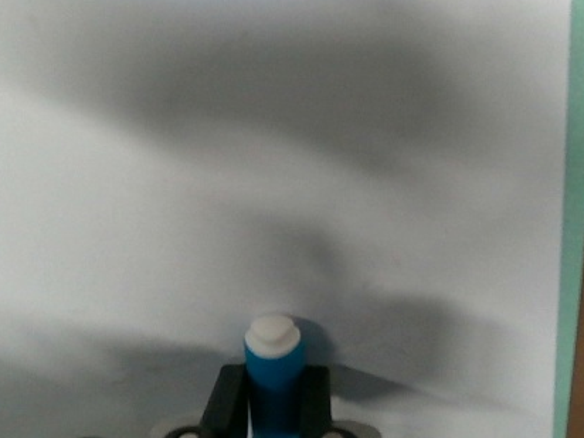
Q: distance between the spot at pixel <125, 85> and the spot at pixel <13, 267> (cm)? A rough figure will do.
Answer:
6 centimeters
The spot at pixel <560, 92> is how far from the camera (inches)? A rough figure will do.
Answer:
5 inches
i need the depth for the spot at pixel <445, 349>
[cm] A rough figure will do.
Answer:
16 centimeters
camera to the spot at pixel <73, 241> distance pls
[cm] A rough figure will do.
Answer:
15 centimeters
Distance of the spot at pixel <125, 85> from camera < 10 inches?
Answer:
yes
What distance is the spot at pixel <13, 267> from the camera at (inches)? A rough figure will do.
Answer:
6 inches
